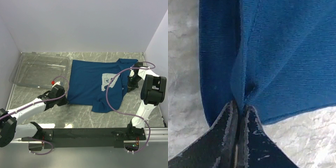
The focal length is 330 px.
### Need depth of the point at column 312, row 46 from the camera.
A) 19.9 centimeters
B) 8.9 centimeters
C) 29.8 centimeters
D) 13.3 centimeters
A

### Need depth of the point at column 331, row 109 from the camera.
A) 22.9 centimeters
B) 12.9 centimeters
A

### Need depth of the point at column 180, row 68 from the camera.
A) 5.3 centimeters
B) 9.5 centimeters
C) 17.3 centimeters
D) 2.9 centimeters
C

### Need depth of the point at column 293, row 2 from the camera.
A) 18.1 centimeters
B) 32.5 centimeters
A

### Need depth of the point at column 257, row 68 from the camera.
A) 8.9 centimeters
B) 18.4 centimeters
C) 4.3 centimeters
B

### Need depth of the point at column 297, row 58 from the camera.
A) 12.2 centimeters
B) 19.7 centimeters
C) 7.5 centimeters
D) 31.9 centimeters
B

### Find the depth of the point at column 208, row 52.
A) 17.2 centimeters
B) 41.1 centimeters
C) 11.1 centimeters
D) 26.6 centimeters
A

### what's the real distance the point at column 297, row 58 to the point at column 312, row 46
1.3 centimeters.

